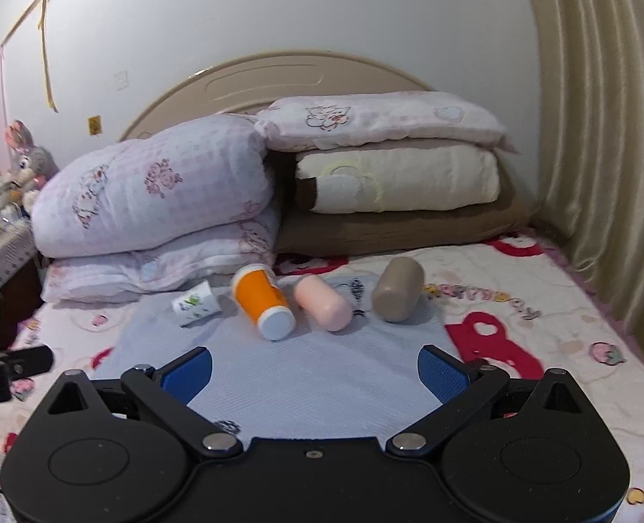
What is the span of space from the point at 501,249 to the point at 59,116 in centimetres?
180.0

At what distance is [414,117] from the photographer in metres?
0.645

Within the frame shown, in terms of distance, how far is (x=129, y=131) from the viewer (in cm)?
99.2

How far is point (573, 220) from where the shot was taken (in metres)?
0.929

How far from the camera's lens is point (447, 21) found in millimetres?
857

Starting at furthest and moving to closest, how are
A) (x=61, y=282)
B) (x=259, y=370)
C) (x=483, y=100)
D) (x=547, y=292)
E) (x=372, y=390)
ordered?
(x=483, y=100)
(x=61, y=282)
(x=547, y=292)
(x=259, y=370)
(x=372, y=390)

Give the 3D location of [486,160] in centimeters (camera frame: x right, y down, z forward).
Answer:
(38.5, -24.0, 65.8)

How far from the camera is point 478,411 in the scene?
64 mm

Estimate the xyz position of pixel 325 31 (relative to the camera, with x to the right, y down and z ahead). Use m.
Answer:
(0.019, -0.798, 0.902)

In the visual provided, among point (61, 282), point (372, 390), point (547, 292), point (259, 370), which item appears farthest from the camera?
point (61, 282)

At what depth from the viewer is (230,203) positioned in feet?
1.986

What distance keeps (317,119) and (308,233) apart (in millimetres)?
261

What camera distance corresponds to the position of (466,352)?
1.546ft

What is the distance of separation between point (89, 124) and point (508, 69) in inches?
68.45

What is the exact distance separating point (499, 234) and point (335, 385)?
1.969 feet

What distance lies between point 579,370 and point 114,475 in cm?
59.0

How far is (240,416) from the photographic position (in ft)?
1.253

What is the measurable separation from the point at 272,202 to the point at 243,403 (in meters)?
0.550

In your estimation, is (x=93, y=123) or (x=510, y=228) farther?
(x=93, y=123)

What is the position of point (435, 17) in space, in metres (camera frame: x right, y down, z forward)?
(0.412, -0.885, 0.852)

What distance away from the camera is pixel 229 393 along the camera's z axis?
41.8 cm

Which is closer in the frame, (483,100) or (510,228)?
(510,228)

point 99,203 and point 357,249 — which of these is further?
point 357,249
